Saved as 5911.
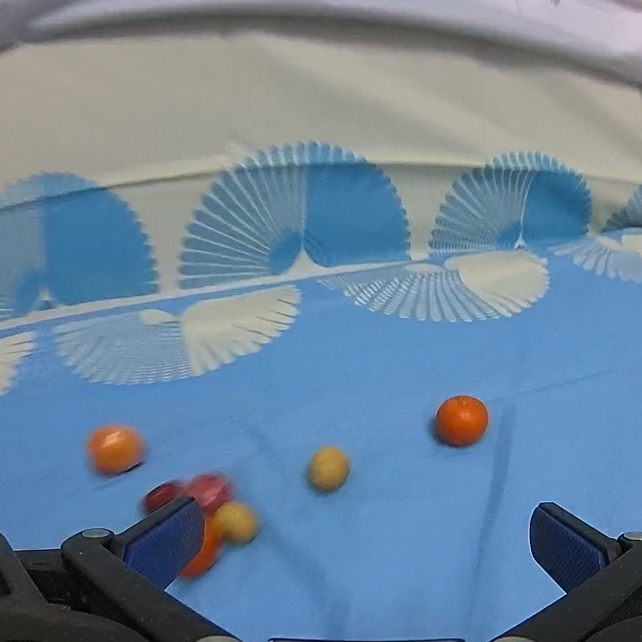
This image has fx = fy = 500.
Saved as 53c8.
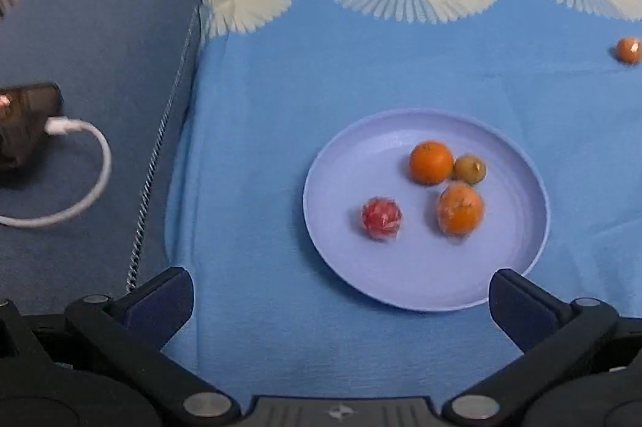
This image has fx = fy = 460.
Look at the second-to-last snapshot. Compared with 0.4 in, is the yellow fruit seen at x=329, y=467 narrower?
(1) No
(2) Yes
(1)
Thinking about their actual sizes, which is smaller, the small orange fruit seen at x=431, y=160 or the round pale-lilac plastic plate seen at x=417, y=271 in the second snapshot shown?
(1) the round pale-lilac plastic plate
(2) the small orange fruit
(2)
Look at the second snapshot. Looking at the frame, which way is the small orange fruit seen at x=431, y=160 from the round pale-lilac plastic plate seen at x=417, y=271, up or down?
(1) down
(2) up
(2)
